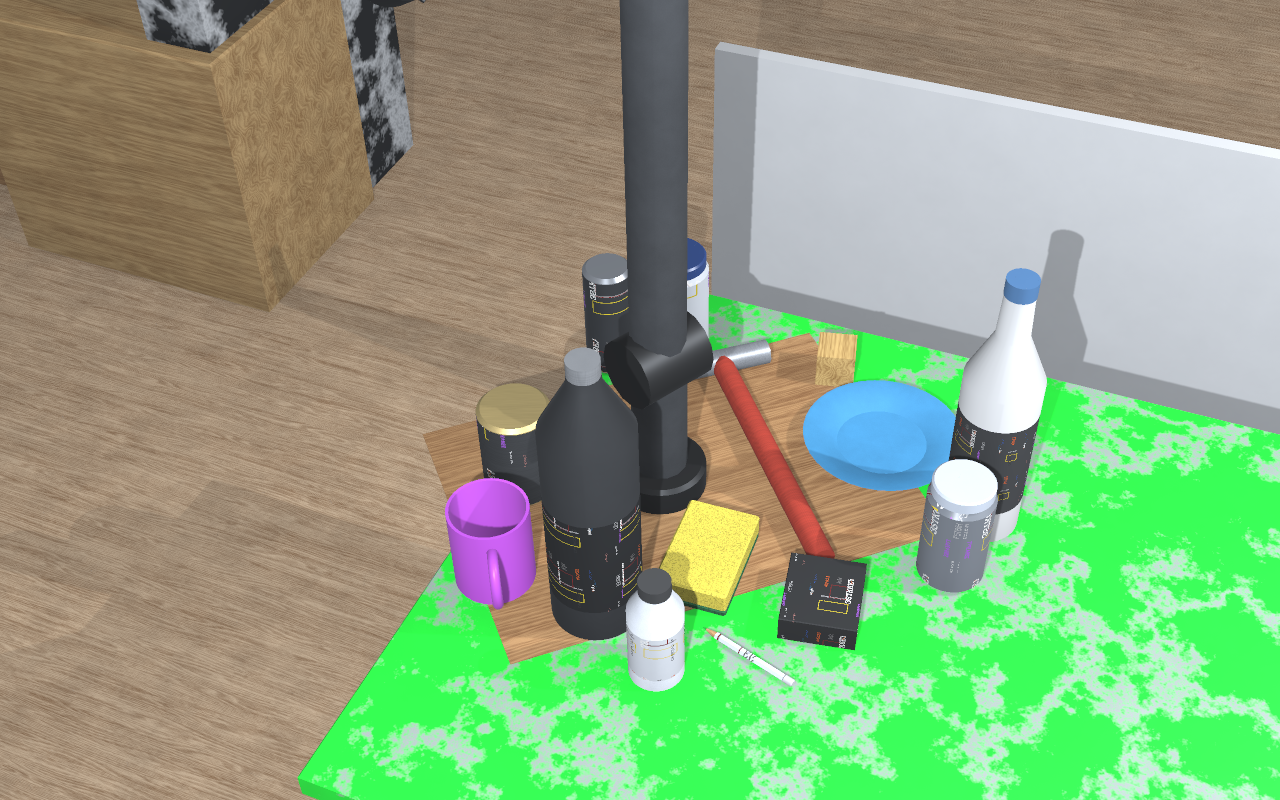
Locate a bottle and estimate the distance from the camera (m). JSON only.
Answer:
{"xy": [590, 500], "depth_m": 1.301}

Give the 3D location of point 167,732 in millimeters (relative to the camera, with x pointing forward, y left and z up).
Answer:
(2119, 655, -461)

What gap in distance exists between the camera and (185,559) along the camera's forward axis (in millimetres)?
2352

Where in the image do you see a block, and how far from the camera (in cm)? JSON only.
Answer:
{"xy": [835, 359], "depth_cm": 165.4}

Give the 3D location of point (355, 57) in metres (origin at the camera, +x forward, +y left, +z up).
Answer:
(2.877, 0.535, 0.644)

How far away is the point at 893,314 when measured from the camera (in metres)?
2.089

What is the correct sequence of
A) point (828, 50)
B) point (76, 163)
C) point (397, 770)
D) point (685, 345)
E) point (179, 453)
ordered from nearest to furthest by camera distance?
1. point (397, 770)
2. point (685, 345)
3. point (179, 453)
4. point (76, 163)
5. point (828, 50)

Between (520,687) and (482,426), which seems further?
(482,426)

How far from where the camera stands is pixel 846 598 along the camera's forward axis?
1.423 m

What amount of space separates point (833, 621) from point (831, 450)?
0.802ft

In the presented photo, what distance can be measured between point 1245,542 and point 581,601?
0.659m

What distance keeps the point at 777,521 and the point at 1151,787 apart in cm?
43.1

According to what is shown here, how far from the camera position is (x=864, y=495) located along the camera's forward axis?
1.559 m

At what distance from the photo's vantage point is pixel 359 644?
7.297ft

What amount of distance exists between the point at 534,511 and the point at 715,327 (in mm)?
346

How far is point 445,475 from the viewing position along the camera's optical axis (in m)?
1.592

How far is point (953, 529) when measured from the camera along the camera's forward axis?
1399 millimetres

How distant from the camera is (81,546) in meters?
2.376

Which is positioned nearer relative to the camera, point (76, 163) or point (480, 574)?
point (480, 574)
